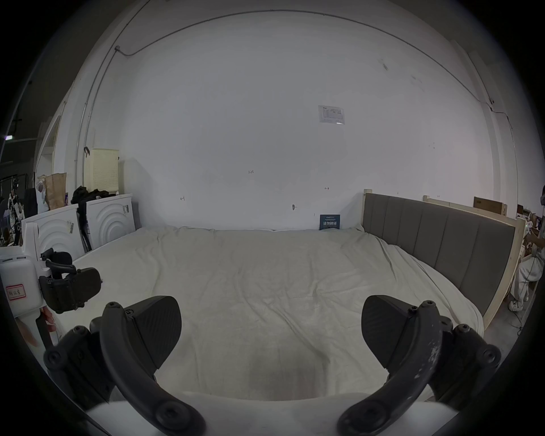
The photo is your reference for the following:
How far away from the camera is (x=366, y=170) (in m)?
1.188

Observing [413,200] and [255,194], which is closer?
[413,200]

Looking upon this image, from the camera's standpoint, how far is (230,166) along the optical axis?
122.7 centimetres

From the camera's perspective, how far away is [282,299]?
1.525ft

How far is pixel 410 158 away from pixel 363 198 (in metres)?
0.744

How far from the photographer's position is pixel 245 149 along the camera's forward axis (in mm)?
1195

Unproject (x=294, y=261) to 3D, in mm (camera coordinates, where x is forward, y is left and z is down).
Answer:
(713, -98, 197)

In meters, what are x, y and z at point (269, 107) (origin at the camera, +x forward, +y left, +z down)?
(1.112, 0.024, -0.907)

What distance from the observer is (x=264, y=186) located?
4.107 feet

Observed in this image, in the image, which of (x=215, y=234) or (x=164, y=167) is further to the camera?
(x=164, y=167)

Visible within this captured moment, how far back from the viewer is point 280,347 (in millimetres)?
296

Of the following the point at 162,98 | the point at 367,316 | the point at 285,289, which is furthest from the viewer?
the point at 162,98

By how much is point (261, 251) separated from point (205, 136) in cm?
106.5

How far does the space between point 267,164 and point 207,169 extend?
19.57 inches

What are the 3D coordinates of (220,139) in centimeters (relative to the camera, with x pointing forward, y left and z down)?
(118.2, 42.8, -64.7)

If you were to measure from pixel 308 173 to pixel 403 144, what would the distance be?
3.405 feet

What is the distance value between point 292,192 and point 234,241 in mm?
592

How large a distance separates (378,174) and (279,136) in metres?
0.916

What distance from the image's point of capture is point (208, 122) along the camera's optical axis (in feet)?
3.771

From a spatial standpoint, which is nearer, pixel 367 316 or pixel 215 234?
pixel 367 316

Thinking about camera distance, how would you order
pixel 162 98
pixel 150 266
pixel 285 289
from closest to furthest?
1. pixel 285 289
2. pixel 150 266
3. pixel 162 98

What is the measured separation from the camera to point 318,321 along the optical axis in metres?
0.370

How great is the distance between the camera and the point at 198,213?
131.1 cm
